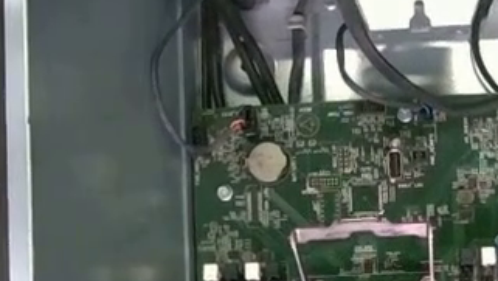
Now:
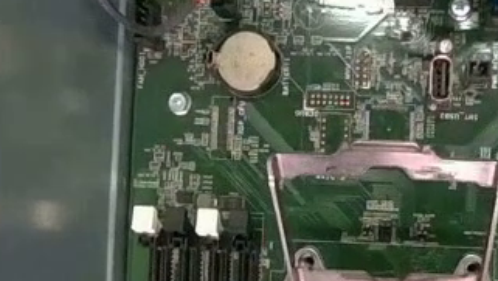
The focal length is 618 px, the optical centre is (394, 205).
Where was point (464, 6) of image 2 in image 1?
[407, 113]
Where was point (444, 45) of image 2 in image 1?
[395, 142]
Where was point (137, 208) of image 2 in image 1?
[205, 265]
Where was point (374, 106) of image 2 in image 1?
[354, 183]
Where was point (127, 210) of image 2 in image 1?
[196, 266]
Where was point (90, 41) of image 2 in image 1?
[168, 162]
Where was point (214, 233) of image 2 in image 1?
[257, 277]
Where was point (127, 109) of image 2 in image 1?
[190, 199]
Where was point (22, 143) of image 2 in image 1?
[143, 236]
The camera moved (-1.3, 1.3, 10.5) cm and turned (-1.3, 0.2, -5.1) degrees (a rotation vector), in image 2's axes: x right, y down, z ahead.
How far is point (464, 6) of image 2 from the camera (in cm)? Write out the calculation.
In image 1: (407, 113)
Lens distortion: small
Without the rotation = (407, 113) rotated by (1.3, -0.2, 5.1) degrees = (414, 100)
Disparity in y = 100 − 6 = 94 px
Pixels from centre = 100 − 205 = -105 px
Depth = (focal length × move down − pixels from centre × move ahead) / disparity = (618 × 1.3 − (-105) × 10.5) / 94 = (803.4 − (-1102.5)) / 94 = 1905.9 / 94 = 20.3 cm
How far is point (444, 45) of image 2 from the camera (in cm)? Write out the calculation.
In image 1: (395, 142)
Lens distortion: small
Without the rotation = (395, 142) rotated by (1.3, -0.2, 5.1) degrees = (399, 128)
Disparity in y = 128 − 45 = 83 px
Pixels from centre = 128 − 205 = -77 px
Depth = (focal length × move down − pixels from centre × move ahead) / disparity = (618 × 1.3 − (-77) × 10.5) / 83 = (803.4 − (-808.5)) / 83 = 1611.9 / 83 = 19.4 cm
